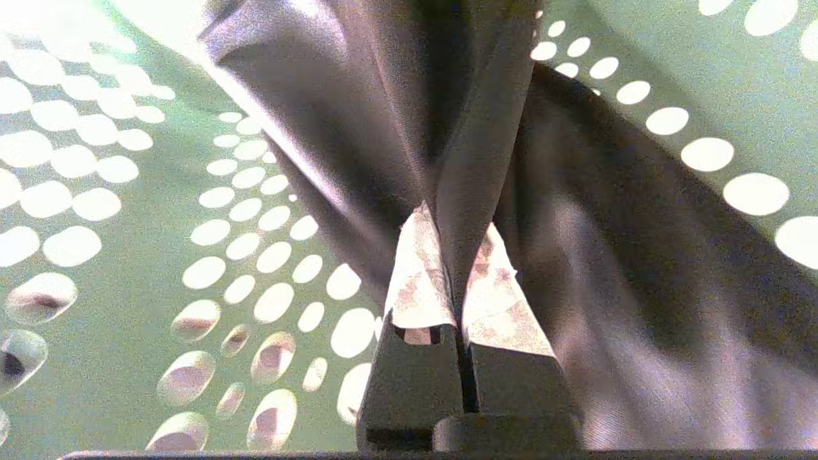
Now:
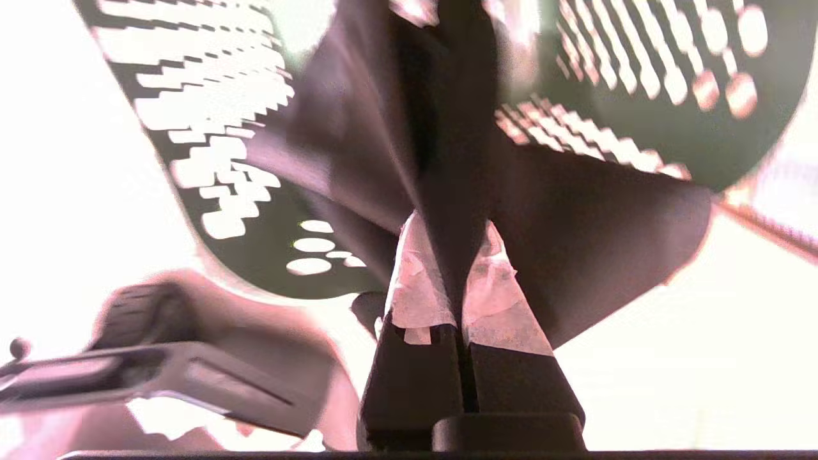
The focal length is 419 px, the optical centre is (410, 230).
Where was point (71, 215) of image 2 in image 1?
out of view
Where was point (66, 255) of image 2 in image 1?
out of view
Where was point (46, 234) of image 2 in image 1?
out of view
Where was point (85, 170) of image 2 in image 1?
out of view
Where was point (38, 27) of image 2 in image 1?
out of view
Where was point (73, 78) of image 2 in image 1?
out of view
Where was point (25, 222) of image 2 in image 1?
out of view
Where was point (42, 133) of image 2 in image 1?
out of view
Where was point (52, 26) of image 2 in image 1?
out of view
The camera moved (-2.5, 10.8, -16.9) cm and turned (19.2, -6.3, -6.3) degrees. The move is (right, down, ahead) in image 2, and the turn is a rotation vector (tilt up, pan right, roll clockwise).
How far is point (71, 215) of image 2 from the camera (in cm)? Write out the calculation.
Same point in image 1: out of view, so can't triangulate
Depth by eye ≈ 54.9 cm
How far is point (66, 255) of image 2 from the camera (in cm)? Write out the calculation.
Same point in image 1: out of view, so can't triangulate
Depth by eye ≈ 57.1 cm
